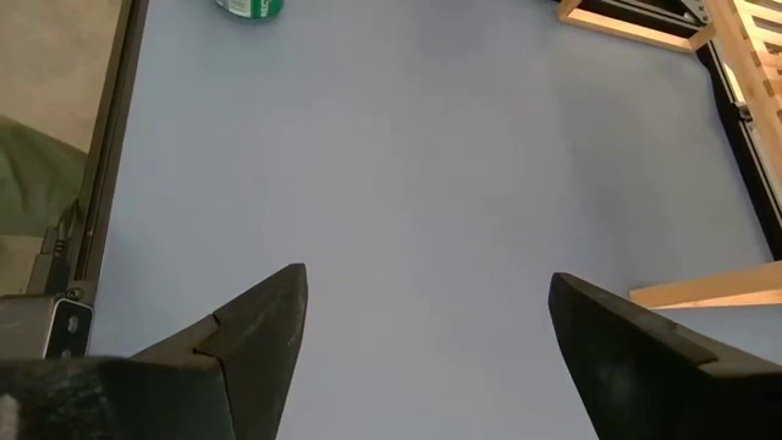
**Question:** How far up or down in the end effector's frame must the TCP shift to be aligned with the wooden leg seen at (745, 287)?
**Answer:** Go 4.0 in down.

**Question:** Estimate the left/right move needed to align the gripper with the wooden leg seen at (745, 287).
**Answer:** That's 10.4 in right.

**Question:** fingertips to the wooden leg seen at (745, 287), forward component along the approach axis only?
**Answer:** 6.8 in.

